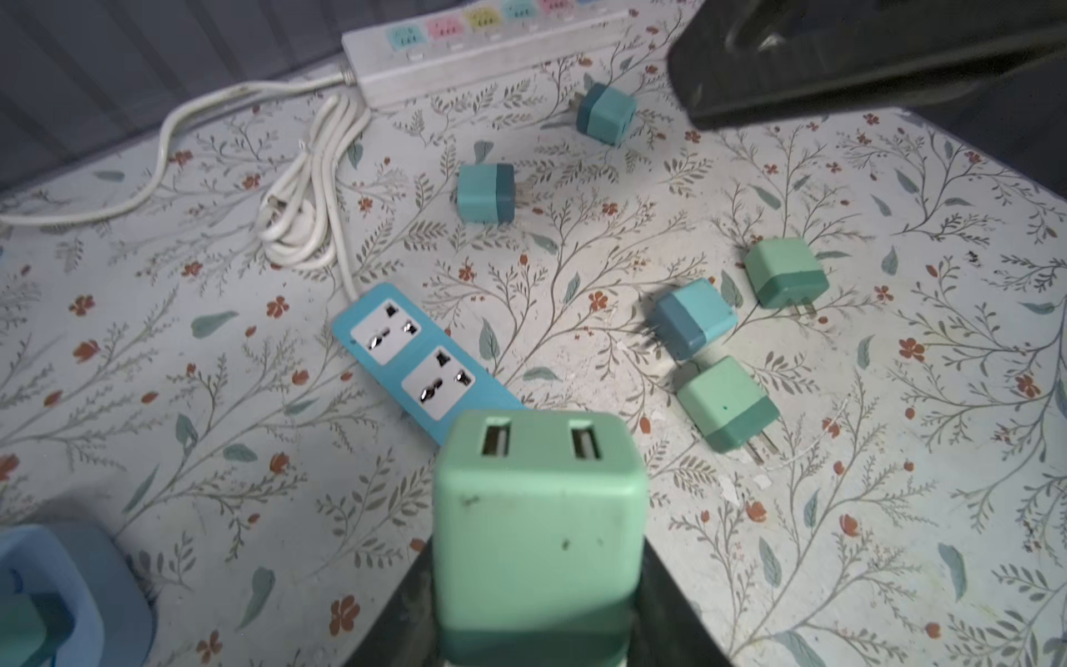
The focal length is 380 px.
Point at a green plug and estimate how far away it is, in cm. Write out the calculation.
Position in the image: (728, 404)
Opposite edges: (697, 427), (756, 383)
Size in pixels = sqrt((756 - 697)^2 + (427 - 383)^2) = 74 px
Actual size ≈ 4.5 cm
Depth = focal length * actual size / size in pixels = 380 * 4.5 / 74 = 23.1 cm
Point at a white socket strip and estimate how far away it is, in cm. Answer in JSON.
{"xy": [428, 54], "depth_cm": 36.8}
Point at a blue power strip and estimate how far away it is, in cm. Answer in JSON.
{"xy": [409, 364], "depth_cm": 23.4}
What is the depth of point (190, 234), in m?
0.308
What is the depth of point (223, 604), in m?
0.205
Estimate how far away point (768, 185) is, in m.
0.348
